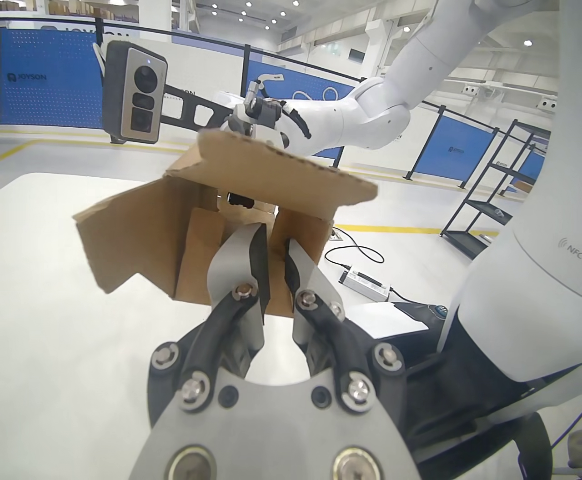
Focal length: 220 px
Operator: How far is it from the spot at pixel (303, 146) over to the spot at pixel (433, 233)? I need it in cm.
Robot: 232.9 cm.
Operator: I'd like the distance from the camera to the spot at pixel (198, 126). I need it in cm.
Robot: 22.9 cm.
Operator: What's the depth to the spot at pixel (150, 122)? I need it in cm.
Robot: 17.3 cm.
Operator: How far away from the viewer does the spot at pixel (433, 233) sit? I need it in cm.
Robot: 211.8 cm.
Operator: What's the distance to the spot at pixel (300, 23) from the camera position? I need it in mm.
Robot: 4985 mm.
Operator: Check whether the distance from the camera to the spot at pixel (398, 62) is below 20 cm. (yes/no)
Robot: No.
